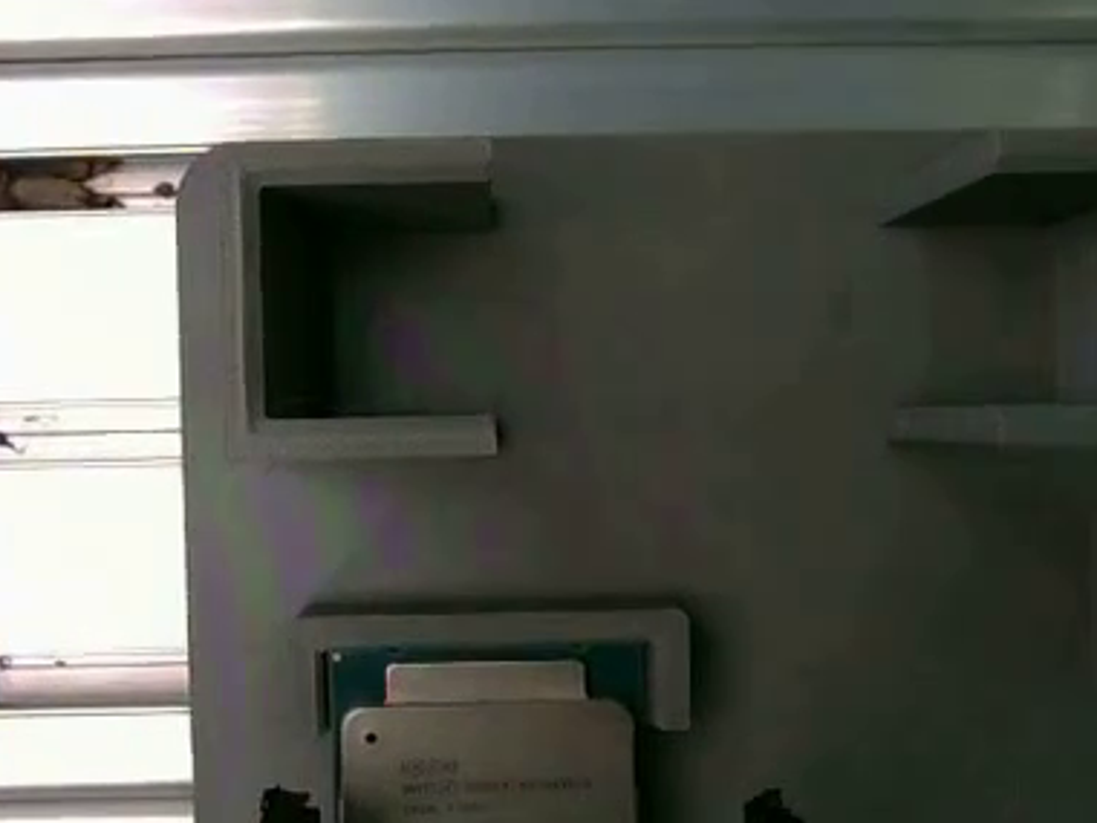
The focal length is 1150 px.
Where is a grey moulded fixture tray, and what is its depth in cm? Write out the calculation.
Position in the image: (275, 215)
Edge pixels: (336, 145), (340, 460)
Size in pixels = √((340 - 336)² + (460 - 145)²) = 315 px
Real size ≈ 3.9 cm
Distance from the camera = focal length × real size / size in pixels = 1150 × 3.9 / 315 = 14.2 cm
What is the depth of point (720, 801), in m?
0.18
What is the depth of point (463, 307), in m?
0.17
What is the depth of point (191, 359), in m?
0.18
